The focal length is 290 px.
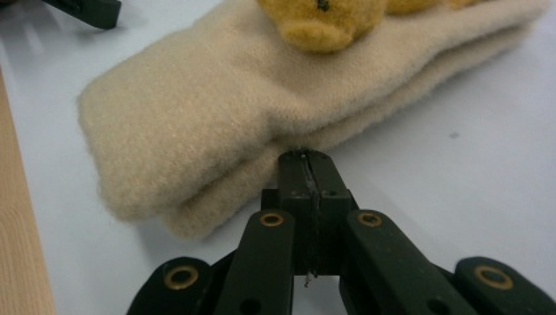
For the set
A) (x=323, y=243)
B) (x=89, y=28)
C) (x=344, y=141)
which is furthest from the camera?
(x=89, y=28)

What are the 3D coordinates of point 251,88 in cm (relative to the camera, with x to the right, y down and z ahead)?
(-0.9, -2.4, 10.0)

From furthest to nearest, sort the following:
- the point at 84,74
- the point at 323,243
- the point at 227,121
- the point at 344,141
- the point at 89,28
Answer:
the point at 89,28 → the point at 84,74 → the point at 344,141 → the point at 227,121 → the point at 323,243

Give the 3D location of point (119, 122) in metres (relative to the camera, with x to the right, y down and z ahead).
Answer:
(-0.054, -0.012, 0.097)

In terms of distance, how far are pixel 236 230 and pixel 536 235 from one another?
10.4cm

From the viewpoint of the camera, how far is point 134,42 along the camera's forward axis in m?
0.179

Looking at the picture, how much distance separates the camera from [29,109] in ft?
0.527

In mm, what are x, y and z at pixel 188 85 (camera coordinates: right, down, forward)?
(-32, -25, 102)

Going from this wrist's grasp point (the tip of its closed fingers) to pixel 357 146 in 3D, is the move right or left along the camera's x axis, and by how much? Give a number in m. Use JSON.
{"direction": "right", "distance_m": 0.025}

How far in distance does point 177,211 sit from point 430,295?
76 millimetres

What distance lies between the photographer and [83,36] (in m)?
0.188

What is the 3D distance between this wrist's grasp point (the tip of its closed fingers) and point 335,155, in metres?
0.020

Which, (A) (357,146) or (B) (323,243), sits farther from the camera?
(A) (357,146)

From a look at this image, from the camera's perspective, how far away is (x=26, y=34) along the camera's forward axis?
19.6cm

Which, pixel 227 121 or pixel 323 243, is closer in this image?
pixel 323 243

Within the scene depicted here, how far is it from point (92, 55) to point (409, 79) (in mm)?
183

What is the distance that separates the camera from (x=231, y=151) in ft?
0.279

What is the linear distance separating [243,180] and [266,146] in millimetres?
13

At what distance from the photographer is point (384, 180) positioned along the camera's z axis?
113 mm

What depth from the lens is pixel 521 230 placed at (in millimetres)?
98

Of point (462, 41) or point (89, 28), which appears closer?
point (462, 41)

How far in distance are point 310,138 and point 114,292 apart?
0.092 meters

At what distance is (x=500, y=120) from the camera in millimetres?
119

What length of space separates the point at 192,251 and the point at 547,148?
5.67 inches

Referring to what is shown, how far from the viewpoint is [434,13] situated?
0.118 metres

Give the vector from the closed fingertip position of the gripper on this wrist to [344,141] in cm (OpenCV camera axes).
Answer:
(1.8, -1.3, 0.4)

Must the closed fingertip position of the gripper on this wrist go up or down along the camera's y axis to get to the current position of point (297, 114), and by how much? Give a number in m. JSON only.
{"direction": "up", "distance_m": 0.019}
